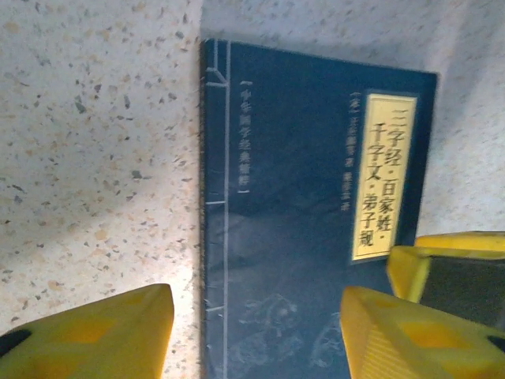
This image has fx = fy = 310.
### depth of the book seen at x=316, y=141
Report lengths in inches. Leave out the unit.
5.9

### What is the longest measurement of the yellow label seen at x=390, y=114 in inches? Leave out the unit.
3.6

